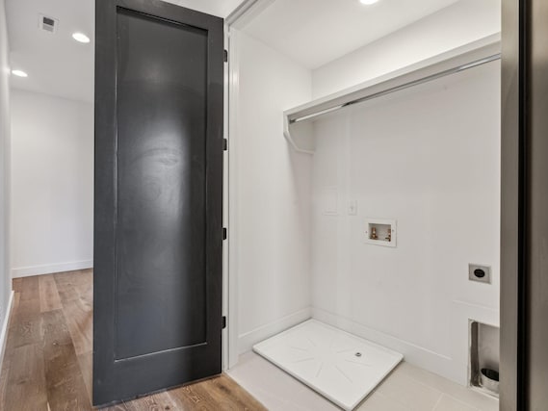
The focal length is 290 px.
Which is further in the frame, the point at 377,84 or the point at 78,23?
the point at 78,23

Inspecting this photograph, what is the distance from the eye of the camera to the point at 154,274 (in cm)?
170

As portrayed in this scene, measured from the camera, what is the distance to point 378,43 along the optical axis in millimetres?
2324

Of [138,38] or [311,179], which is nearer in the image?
[138,38]

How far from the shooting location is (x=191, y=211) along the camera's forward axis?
71.3 inches

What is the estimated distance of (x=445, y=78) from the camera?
1.81 m

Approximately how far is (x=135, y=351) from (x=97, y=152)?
1.14m

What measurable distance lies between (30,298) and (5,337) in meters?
1.13

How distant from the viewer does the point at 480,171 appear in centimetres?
181

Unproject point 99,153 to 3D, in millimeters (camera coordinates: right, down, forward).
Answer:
(-945, -282, 1537)

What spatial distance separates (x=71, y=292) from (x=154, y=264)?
8.29 ft

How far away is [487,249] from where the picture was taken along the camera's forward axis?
1780 millimetres

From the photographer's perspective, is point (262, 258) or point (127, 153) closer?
point (127, 153)

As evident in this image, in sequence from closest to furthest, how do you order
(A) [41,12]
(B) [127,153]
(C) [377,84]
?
(B) [127,153] → (C) [377,84] → (A) [41,12]

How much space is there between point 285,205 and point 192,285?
113 centimetres

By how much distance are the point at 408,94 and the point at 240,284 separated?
6.21ft

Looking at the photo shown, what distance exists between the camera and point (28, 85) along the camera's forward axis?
380cm

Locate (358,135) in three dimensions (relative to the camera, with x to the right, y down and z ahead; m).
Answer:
(0.72, -0.60, 2.46)

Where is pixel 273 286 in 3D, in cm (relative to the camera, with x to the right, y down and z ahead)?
(-1, 70, 249)

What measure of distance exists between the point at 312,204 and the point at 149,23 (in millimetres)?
1923

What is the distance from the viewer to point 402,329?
218 cm

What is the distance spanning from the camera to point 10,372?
182 cm

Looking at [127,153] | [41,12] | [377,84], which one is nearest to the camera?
[127,153]
